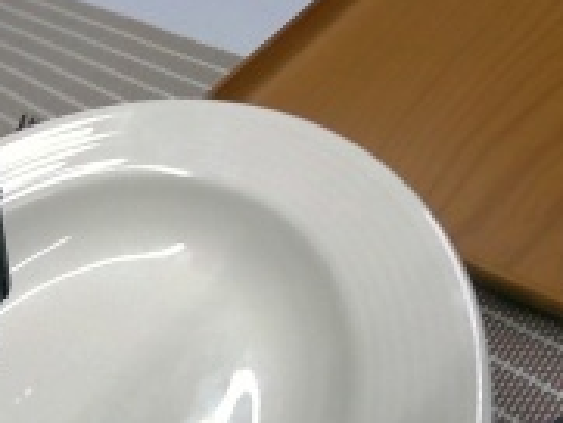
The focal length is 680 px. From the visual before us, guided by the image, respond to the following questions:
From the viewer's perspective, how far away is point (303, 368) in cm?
18.1

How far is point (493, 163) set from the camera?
0.751 feet

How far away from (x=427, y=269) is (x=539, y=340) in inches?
1.71

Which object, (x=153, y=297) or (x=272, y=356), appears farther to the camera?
(x=153, y=297)

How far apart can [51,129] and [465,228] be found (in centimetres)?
14.5

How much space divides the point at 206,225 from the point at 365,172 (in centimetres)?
5.4

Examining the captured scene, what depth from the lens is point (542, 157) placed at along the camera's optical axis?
226 mm

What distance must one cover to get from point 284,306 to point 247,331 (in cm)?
1.4

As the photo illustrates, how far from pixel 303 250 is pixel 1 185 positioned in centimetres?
11.0

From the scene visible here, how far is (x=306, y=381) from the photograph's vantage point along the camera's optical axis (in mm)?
178

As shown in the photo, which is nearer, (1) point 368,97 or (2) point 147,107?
(2) point 147,107

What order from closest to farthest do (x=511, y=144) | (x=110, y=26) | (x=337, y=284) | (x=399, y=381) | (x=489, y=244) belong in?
(x=399, y=381) < (x=337, y=284) < (x=489, y=244) < (x=511, y=144) < (x=110, y=26)

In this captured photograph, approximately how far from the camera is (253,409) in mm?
181

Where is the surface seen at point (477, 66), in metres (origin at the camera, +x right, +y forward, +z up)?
(0.076, 0.266, 0.056)

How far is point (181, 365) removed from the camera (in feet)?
0.64

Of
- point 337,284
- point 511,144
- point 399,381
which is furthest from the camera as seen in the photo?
point 511,144

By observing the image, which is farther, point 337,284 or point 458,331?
point 337,284

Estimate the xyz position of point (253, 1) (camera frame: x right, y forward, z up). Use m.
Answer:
(-0.015, 0.348, 0.109)

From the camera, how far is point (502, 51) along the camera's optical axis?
270 millimetres

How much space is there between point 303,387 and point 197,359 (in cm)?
3.4

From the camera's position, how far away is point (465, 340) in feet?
0.50

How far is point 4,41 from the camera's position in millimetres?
372

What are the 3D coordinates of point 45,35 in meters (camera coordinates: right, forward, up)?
(-0.132, 0.368, 0.098)
